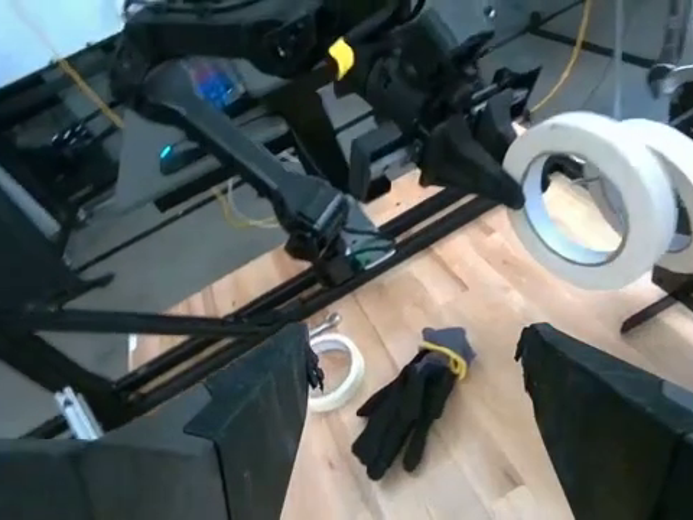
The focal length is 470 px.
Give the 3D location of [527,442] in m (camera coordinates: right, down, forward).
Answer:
(0.179, 0.180, 0.448)

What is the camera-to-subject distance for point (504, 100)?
0.34m

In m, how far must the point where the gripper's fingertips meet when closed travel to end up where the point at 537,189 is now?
0.25

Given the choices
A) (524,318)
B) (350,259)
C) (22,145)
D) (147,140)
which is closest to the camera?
(524,318)

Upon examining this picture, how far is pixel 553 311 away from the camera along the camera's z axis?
0.54 m

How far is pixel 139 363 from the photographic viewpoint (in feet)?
2.43

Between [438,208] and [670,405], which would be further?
[438,208]

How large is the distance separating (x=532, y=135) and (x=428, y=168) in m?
0.08

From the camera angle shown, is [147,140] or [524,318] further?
[147,140]

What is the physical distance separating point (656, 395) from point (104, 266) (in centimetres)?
307.6

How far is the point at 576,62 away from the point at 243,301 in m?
2.46

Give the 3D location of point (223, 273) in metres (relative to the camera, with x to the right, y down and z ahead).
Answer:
(-0.589, 0.065, 2.290)

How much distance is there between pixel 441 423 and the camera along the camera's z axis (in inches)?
19.52

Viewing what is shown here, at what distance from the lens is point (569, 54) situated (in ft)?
8.25

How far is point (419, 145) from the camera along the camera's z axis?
1.076ft

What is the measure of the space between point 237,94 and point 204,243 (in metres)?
1.74

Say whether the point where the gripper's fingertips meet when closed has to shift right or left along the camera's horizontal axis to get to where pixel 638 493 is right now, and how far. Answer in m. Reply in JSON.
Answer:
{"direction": "right", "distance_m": 0.024}

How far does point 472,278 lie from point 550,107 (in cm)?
198.3

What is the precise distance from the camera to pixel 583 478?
0.08 metres

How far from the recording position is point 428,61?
324 millimetres

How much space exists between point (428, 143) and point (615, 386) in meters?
0.27

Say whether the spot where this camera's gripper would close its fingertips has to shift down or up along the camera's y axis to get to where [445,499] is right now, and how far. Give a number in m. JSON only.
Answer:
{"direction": "down", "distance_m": 0.211}

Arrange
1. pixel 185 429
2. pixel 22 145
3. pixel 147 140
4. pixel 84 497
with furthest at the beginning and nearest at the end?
pixel 22 145
pixel 147 140
pixel 185 429
pixel 84 497

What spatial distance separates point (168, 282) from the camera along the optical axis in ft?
7.92

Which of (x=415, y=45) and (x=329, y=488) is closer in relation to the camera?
(x=415, y=45)

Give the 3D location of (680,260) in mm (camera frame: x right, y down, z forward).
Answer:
(221, 0, 293)

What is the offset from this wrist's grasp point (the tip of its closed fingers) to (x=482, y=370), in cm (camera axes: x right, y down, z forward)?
(13.8, 10.6, 41.2)
